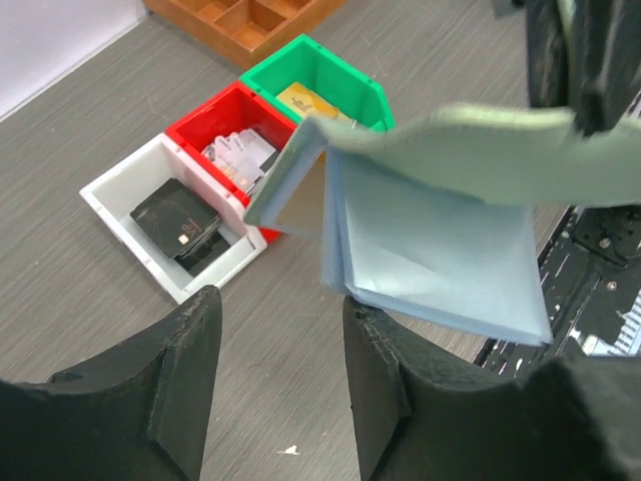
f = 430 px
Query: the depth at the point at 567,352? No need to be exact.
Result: Around 50 cm.
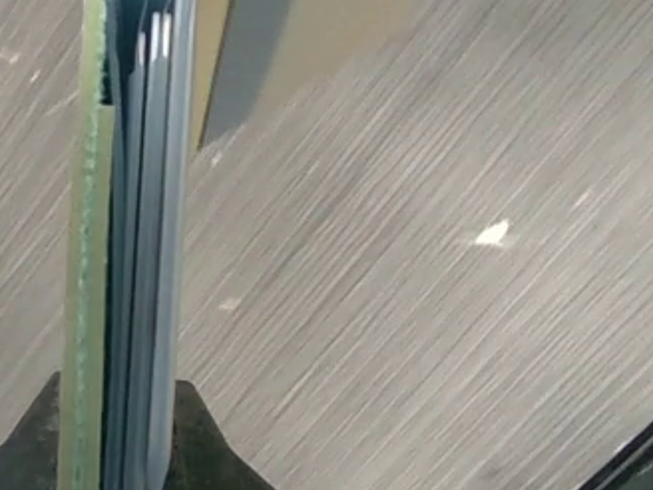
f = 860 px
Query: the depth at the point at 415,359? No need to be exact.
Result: Around 40 cm.
